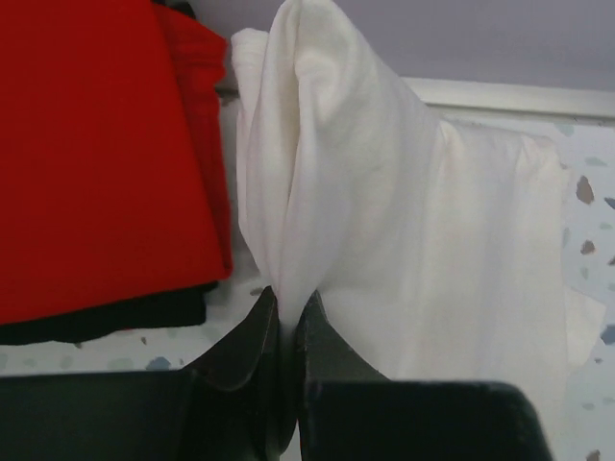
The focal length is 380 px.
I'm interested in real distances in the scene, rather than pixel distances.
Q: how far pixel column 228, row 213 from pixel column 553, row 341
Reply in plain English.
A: 0.224 m or so.
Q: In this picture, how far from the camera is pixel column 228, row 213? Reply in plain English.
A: Maybe 0.234 m.
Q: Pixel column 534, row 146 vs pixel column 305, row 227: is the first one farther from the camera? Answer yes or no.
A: Yes
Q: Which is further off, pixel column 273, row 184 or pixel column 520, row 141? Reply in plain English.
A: Farther: pixel column 520, row 141
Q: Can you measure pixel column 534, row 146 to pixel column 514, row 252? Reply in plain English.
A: I get 0.071 m.
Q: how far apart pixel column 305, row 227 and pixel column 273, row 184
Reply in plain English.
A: Roughly 0.018 m in a straight line.
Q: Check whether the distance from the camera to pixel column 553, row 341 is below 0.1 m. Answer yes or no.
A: No
